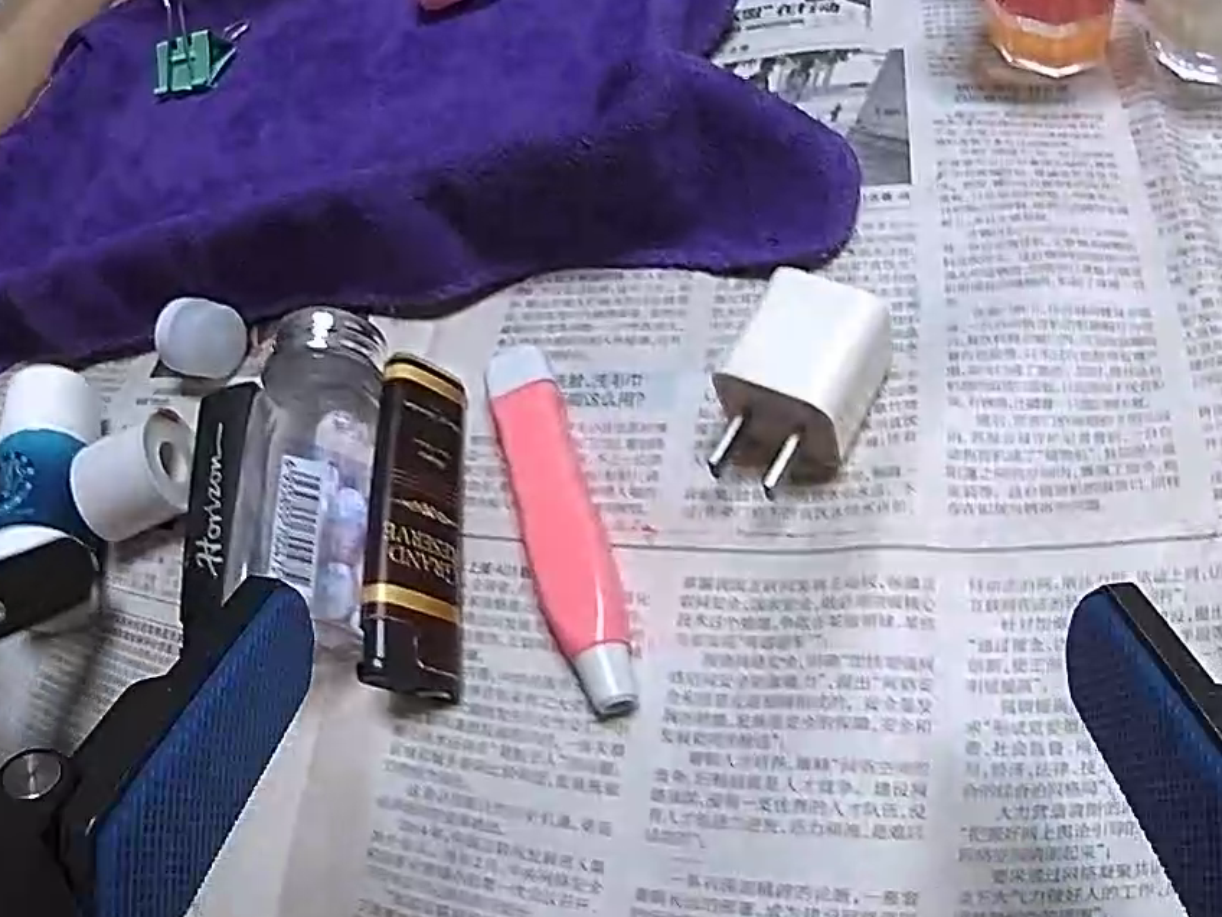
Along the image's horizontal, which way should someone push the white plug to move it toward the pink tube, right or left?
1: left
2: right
1

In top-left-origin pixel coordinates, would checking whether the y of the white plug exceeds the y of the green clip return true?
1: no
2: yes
2

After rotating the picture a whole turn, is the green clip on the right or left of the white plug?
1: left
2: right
1

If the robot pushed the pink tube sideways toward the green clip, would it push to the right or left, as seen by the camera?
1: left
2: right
1

